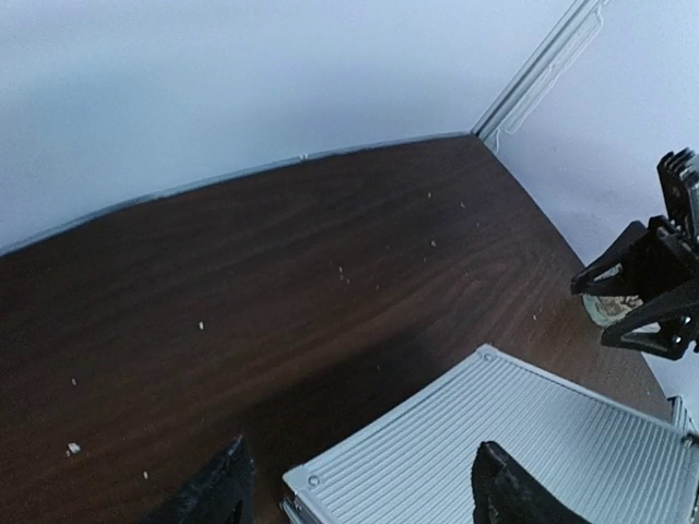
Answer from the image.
the point at (499, 341) range from camera - 15.7 inches.
point-to-point distance the point at (360, 277)–the point at (233, 259) - 4.9 inches.
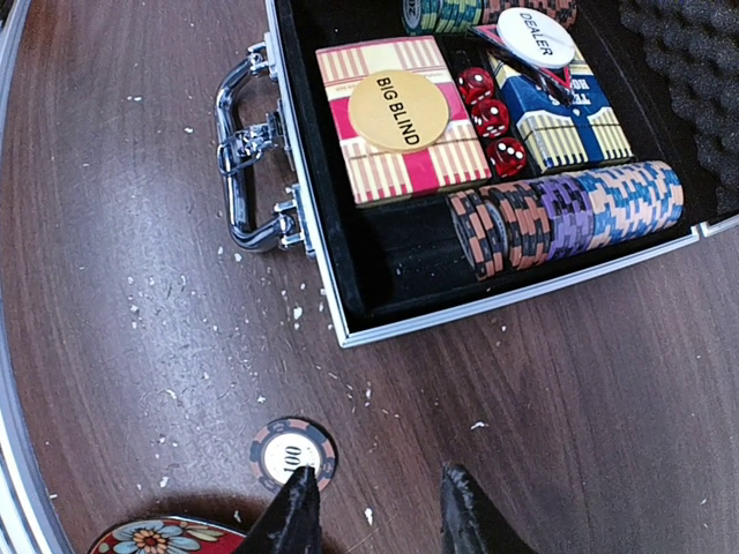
the point at (58, 109) range from camera - 7.6 inches.
point-to-point distance the point at (305, 523)–the point at (679, 276) - 9.9 inches.
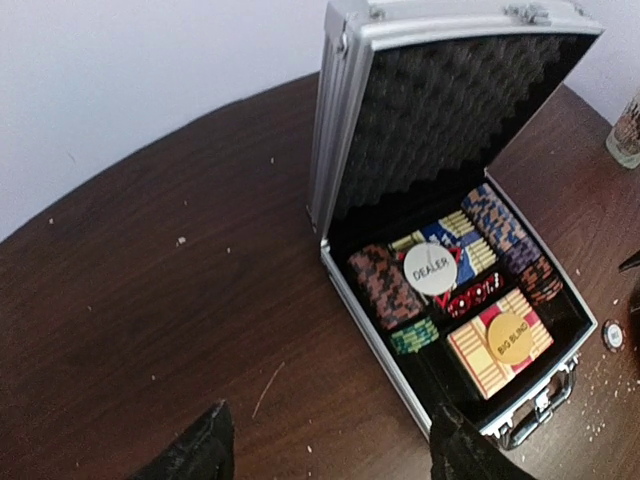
the point at (332, 268) range from camera - 10.9 inches.
point-to-point distance the point at (70, 281)–the point at (495, 285) - 17.1 inches.
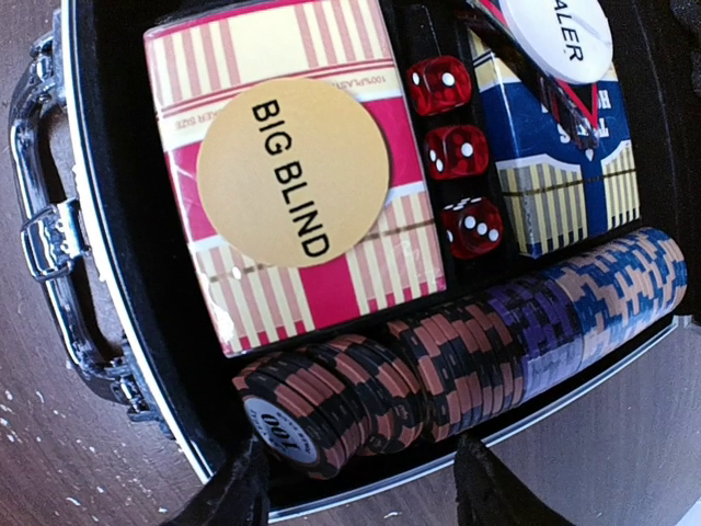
the point at (461, 179) range from camera - 4.5 inches.
point-to-point distance the point at (461, 179)–the point at (623, 395) - 7.0 inches.
